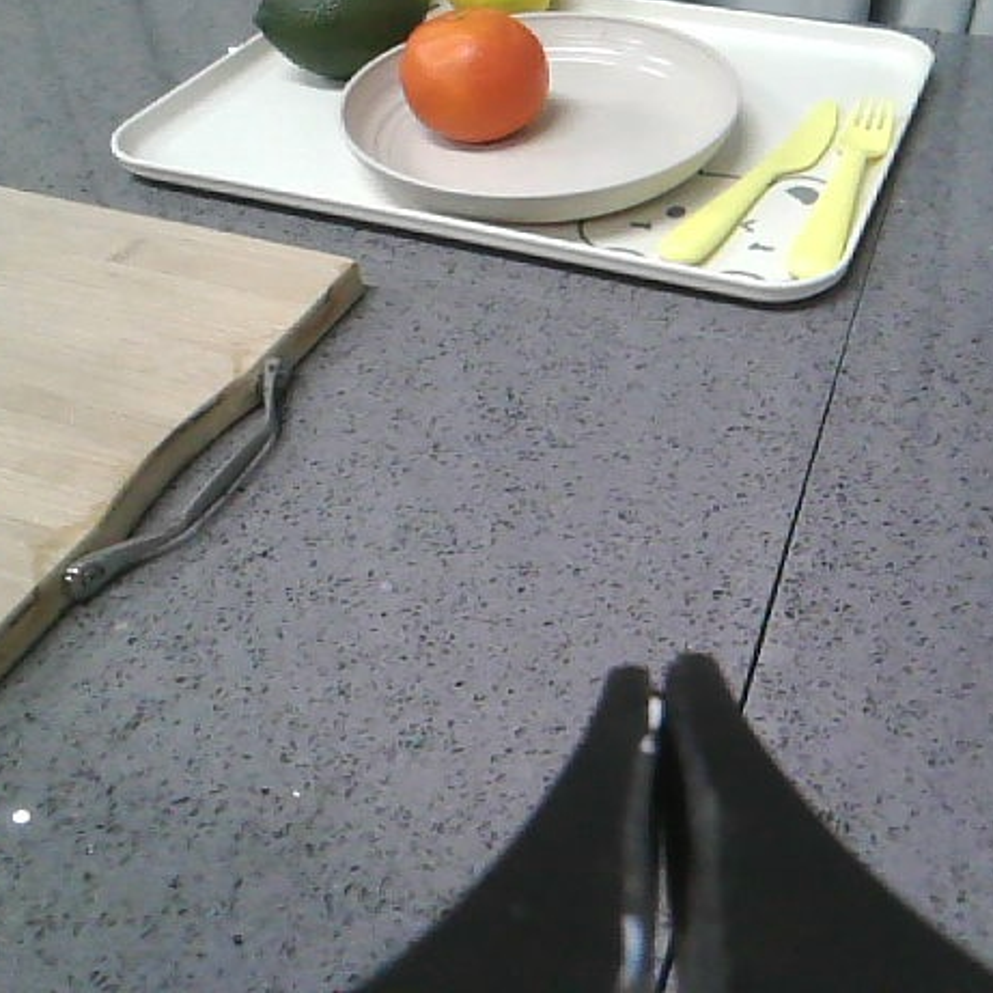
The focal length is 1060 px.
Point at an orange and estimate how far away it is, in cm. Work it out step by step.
Location: (472, 72)
Endpoints: (404, 86), (549, 65)
Apparent span = √((549 - 404)² + (86 - 65)²) = 147 px
Physical span ≈ 7.1 cm
Depth = focal length × physical span / apparent span = 1060 × 7.1 / 147 = 51.2 cm
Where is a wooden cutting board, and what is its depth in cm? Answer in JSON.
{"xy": [128, 330], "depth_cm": 41.7}
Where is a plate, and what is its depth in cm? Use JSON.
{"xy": [645, 98], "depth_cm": 58.2}
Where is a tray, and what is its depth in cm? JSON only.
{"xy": [253, 98], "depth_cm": 59.0}
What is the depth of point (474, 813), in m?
0.286
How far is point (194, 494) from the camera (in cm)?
37.0
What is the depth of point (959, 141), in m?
0.550
